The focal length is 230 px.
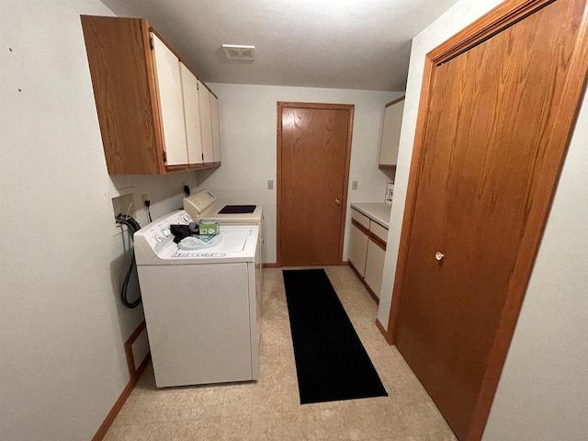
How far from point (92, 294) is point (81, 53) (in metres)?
1.15

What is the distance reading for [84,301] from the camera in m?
1.09

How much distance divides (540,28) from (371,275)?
204 cm

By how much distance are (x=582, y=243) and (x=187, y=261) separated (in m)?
1.55

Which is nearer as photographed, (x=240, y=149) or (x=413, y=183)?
(x=413, y=183)

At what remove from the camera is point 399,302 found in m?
1.75

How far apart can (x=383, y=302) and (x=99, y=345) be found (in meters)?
1.92

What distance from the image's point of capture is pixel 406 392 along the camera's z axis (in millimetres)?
1475

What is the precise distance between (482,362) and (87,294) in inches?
74.4

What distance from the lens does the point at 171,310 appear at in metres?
1.31

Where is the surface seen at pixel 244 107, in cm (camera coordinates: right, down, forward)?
(-55, -127, 258)

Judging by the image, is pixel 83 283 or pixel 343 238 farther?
pixel 343 238

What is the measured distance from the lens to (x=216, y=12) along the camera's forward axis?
1266mm

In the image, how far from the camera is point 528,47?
859mm

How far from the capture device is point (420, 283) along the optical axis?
4.92 feet

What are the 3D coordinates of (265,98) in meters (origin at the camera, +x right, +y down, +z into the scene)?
(-0.33, -1.37, 2.58)

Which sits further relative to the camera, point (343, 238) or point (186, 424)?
point (343, 238)

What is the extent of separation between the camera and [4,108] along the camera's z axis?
2.48 feet

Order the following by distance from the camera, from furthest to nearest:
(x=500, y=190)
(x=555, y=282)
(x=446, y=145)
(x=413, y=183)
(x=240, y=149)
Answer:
1. (x=240, y=149)
2. (x=413, y=183)
3. (x=446, y=145)
4. (x=500, y=190)
5. (x=555, y=282)

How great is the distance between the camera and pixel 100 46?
1.09 metres

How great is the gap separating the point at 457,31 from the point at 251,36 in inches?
46.9

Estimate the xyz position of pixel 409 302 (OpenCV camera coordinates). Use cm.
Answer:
(82, 58, 163)

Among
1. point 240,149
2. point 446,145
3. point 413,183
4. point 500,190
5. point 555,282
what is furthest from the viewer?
point 240,149
